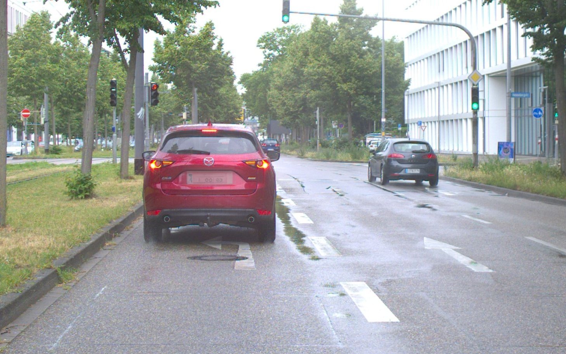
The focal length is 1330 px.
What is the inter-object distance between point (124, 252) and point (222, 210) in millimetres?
1444

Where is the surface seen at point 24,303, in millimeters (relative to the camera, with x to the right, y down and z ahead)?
(-2118, 1028, 10840)

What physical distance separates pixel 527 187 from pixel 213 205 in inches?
772

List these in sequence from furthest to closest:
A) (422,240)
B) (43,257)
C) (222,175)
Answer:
(422,240)
(222,175)
(43,257)

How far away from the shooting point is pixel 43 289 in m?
11.8

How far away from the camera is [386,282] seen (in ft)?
45.6

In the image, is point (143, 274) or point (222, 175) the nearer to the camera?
point (143, 274)

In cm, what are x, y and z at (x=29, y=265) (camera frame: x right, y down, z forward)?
(-254, 88, 1327)

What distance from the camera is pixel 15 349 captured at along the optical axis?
929cm

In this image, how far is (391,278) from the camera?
46.3 ft

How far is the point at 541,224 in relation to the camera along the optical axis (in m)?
22.6

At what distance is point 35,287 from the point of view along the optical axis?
37.9ft

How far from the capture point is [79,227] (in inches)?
719

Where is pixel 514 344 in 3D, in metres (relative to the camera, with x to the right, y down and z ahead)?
(1.69, 1.22, 9.75)

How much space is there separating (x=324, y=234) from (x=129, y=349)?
34.9 feet

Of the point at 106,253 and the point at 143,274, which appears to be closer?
the point at 143,274

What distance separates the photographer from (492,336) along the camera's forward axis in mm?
10049

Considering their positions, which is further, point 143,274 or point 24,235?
point 24,235

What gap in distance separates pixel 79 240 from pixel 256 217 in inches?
95.2

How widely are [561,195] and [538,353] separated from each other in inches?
899

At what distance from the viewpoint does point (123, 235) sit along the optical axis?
18.4 m

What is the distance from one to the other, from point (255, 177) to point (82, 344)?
8.10 metres

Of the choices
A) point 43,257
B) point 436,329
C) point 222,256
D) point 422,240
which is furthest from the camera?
point 422,240
